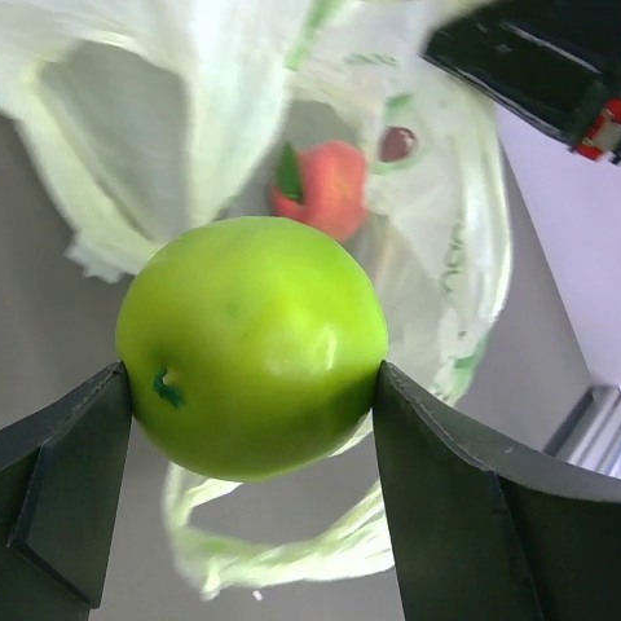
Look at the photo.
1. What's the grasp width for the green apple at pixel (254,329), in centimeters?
Probably around 7.0 cm.
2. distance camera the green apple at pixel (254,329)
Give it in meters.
The camera is 0.122 m from the green apple at pixel (254,329).
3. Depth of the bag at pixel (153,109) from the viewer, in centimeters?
Somewhere near 34.7 cm.
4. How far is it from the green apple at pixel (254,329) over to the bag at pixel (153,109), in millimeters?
Best guess: 275 mm.
